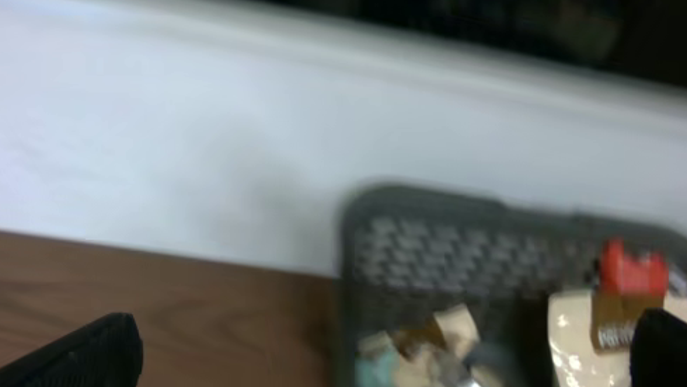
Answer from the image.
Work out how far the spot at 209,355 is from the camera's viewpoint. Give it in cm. around 59.8 centimetres
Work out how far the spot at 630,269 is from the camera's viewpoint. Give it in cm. around 48.8 centimetres
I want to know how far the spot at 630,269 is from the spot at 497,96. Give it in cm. around 24.0 centimetres
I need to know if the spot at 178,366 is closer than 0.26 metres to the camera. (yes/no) no
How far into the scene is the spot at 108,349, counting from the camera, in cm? around 7.4 centimetres
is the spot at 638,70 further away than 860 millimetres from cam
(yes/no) no
